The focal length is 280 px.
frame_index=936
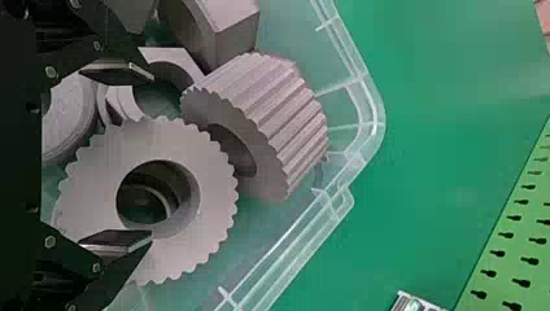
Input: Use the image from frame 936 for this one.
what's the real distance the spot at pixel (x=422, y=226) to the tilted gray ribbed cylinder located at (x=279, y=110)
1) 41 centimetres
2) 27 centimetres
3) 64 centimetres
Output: 1)
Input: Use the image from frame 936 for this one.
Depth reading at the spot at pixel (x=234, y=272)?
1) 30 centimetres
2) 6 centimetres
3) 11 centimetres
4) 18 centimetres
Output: 4)
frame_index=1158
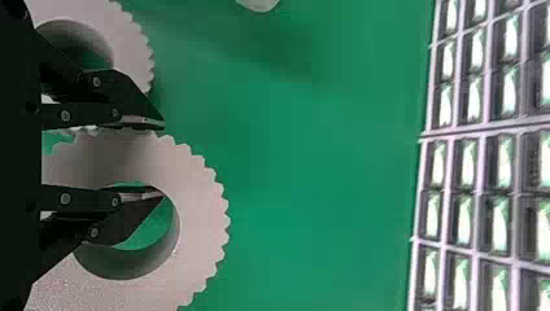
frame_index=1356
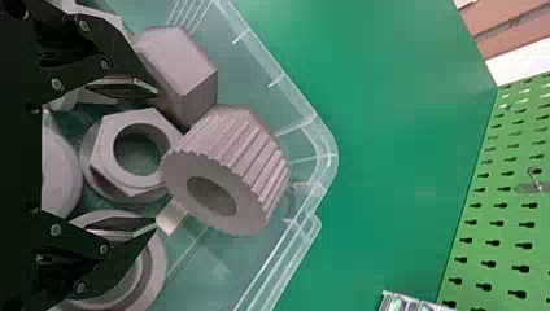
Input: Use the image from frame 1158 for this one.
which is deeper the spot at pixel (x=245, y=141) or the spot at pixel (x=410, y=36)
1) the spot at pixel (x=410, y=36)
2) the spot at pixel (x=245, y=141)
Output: 1)
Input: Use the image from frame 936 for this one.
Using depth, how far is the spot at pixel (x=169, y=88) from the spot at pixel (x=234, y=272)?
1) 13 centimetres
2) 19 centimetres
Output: 2)
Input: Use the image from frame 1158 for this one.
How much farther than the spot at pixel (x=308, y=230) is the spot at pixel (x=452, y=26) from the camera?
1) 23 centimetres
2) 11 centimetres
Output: 2)
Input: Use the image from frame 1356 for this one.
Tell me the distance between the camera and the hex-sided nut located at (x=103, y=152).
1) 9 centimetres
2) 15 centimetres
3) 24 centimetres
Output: 3)
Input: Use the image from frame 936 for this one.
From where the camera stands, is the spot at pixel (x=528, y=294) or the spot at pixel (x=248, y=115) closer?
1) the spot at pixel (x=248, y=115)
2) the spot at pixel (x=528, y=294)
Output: 1)
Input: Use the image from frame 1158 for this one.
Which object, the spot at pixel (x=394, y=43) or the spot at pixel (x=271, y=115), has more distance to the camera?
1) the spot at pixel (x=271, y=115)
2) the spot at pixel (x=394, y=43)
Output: 2)
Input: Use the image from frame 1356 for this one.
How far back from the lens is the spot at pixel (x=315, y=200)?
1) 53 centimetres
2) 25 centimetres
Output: 2)
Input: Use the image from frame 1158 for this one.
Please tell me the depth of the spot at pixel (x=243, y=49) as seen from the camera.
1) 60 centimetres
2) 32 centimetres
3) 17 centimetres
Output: 2)
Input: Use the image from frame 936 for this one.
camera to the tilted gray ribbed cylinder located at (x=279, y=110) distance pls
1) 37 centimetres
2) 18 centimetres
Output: 2)
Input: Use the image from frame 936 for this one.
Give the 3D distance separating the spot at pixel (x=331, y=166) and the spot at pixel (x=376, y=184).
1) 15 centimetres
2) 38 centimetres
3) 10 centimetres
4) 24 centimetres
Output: 4)
